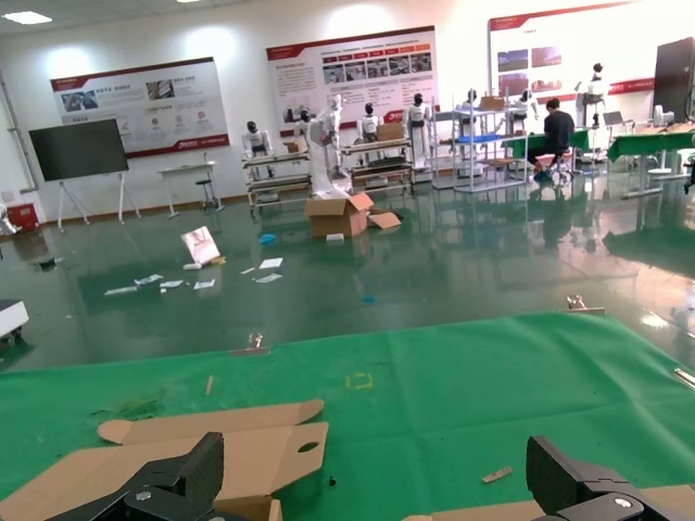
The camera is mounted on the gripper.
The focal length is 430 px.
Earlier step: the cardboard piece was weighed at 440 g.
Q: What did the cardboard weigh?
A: The cardboard piece weighed 440 g.
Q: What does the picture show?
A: A robotics workshop with a glossy green floor, several white robots, posters on the wall, and a green-covered table with cardboard in front of two black grippers.
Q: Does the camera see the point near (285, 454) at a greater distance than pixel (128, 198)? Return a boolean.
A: False
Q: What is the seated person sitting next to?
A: The seated person is next to a table with a green cover.
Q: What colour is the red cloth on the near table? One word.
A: Green
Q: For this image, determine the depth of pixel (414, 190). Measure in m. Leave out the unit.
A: 6.7
